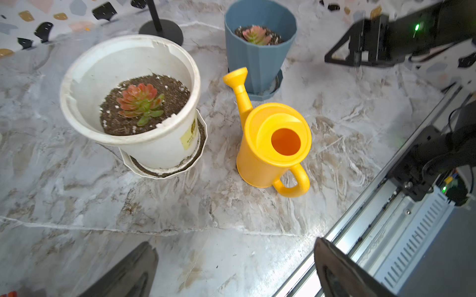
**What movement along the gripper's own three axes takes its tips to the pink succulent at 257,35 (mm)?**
43 mm to the right, 137 mm up and 324 mm forward.

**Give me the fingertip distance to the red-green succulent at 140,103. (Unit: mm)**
230 mm.

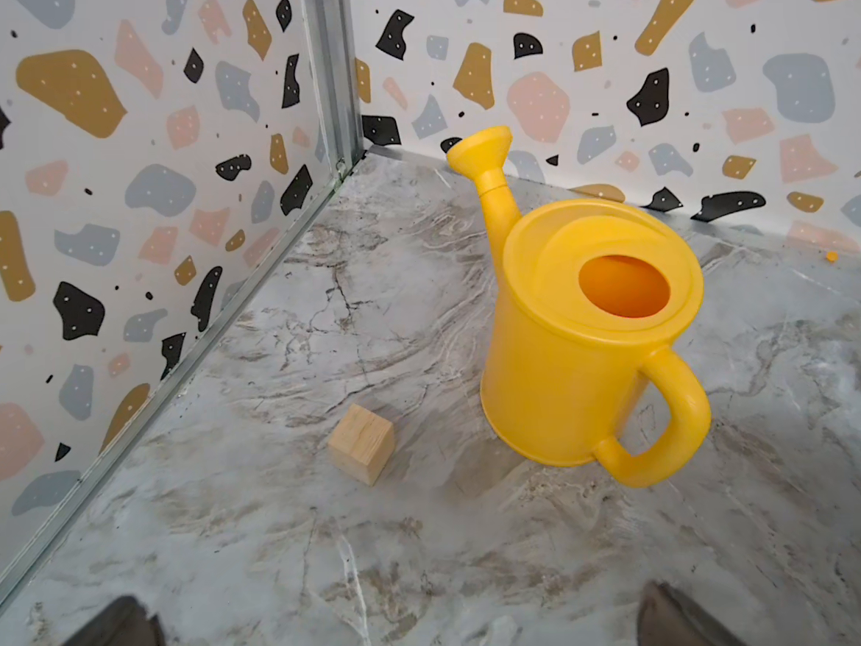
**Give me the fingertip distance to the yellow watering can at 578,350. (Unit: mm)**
165 mm.

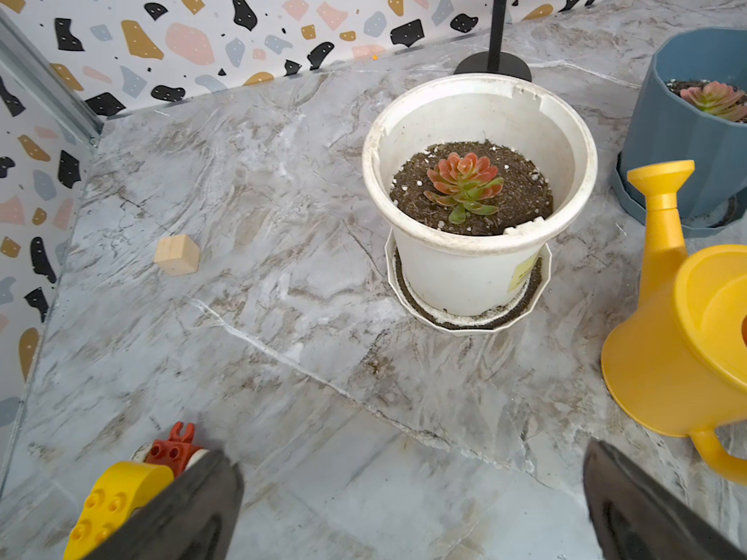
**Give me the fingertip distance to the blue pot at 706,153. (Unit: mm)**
344 mm.

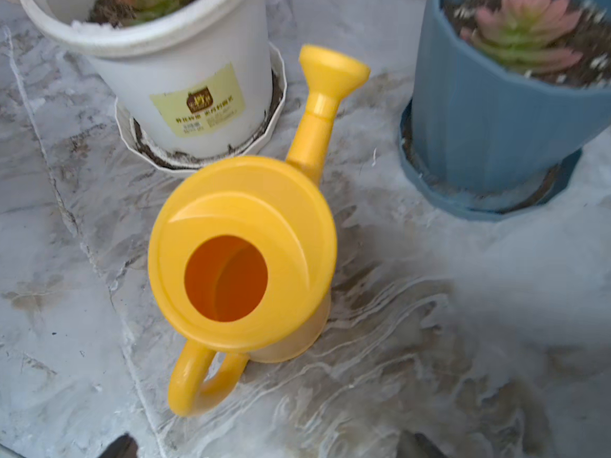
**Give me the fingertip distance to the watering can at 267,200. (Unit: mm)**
108 mm.

